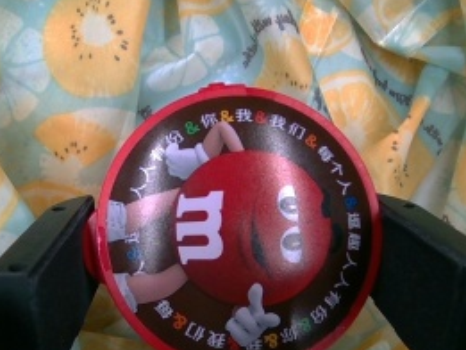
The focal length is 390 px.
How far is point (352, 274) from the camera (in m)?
0.087
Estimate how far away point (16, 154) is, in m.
0.147
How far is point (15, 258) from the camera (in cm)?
6.9
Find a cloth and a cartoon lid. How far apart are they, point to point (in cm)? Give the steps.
Cloth: at (13, 70), depth ≈ 14.5 cm
Cartoon lid: at (236, 245), depth ≈ 8.4 cm
Difference across the image ≈ 9.6 cm
Depth difference = 14.5 - 8.4 = 6.1 cm
Straight-line distance = √(difference across the image² + depth difference²) = √(9.6² + 6.1²) = 11.4 cm
